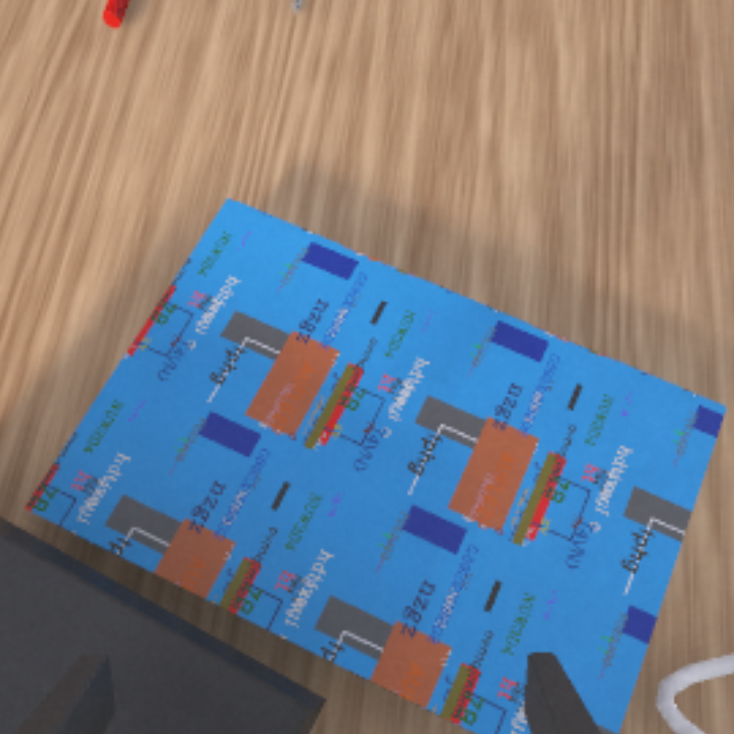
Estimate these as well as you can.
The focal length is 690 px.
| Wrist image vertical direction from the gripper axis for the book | up |
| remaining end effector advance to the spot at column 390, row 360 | 0.115 m |
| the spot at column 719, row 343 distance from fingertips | 0.209 m |
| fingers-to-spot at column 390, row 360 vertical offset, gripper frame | 0.046 m up |
